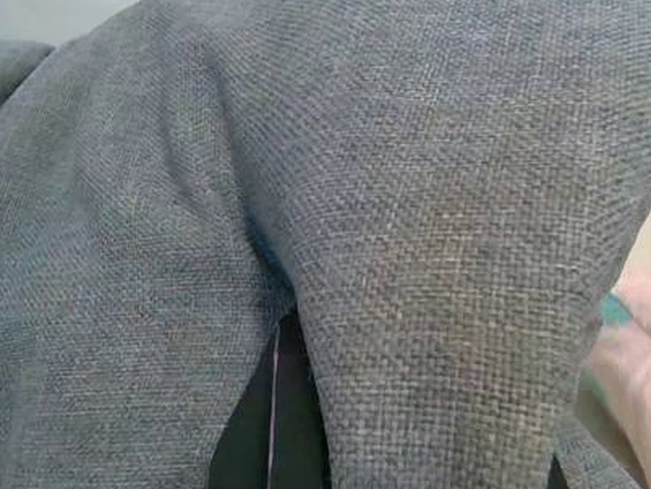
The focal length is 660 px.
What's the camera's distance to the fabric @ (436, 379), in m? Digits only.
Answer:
0.068
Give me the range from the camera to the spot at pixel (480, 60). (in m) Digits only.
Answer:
0.092
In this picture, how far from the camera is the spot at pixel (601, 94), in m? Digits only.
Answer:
0.086
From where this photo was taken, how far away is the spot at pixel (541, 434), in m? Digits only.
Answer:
0.066
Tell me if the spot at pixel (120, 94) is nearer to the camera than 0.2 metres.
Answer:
yep
